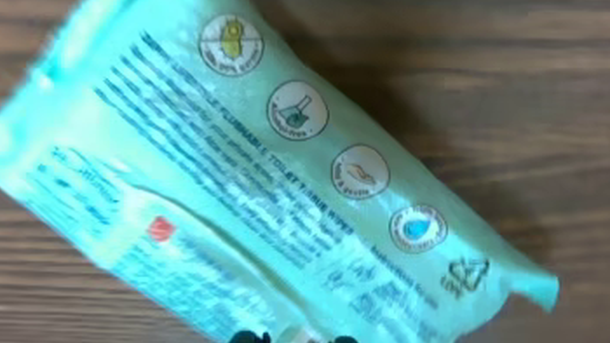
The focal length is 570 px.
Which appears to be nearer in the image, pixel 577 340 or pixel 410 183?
pixel 410 183

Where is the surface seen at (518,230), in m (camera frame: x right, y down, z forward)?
(0.056, 0.015, 0.148)

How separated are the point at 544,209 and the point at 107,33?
11.3 cm

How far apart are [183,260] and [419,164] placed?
0.058m

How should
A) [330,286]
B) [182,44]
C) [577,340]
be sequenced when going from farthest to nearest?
[577,340] > [330,286] > [182,44]

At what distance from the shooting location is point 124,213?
0.126 m

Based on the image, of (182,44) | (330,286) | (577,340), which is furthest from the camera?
(577,340)

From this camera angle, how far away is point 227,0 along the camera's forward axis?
113 mm

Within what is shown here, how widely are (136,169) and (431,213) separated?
0.214 ft

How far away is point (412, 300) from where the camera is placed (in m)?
0.134

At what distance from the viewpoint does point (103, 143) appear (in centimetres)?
11.9

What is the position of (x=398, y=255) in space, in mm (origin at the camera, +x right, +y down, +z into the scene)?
(21, 19, 129)

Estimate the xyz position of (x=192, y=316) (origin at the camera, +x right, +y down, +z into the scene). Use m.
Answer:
(-0.027, 0.035, 0.139)

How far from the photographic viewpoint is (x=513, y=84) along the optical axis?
0.443 ft

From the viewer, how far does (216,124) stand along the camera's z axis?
0.385 ft

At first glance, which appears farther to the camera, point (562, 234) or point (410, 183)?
point (562, 234)

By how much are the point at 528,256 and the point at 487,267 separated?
24 millimetres

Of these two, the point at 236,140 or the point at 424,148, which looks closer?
the point at 236,140

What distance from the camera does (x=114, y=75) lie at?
0.114 metres

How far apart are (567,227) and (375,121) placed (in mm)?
57

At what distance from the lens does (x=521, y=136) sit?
0.457 feet

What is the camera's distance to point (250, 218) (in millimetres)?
126
